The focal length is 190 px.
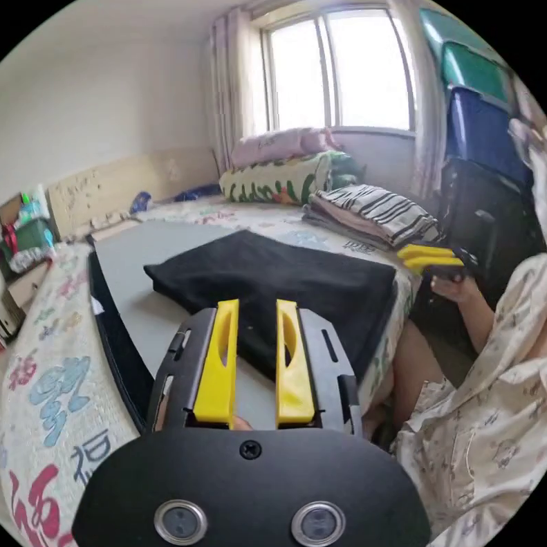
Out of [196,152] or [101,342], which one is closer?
[101,342]

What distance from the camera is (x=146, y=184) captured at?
6.691 ft

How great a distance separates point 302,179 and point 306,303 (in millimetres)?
1096

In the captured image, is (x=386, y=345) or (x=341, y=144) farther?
(x=341, y=144)

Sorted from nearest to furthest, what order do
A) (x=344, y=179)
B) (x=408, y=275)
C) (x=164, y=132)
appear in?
(x=408, y=275), (x=344, y=179), (x=164, y=132)

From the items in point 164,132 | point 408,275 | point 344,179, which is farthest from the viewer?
point 164,132

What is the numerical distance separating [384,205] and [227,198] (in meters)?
1.537

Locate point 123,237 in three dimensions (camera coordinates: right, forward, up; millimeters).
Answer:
(-953, 1013, 261)

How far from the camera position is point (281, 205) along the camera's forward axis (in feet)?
4.442

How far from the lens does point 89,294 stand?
44.5 centimetres

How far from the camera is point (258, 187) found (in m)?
1.441

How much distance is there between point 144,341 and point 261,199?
4.589ft

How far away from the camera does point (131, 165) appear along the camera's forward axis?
183.4 centimetres

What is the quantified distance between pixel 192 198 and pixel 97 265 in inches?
66.35

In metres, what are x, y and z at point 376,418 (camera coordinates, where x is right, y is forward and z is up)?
(0.387, 0.519, -0.499)

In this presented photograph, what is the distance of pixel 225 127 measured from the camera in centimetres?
209.1

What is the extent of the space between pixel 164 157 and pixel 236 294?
278.7cm

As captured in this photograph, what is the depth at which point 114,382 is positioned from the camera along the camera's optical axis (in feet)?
0.721

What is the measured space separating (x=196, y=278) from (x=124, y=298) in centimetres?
22.7

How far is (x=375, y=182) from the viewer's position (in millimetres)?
1487

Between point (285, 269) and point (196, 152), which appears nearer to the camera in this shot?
point (285, 269)

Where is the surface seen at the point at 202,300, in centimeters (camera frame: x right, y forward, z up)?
(-13.2, 34.6, -4.9)

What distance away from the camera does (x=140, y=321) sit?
334 mm
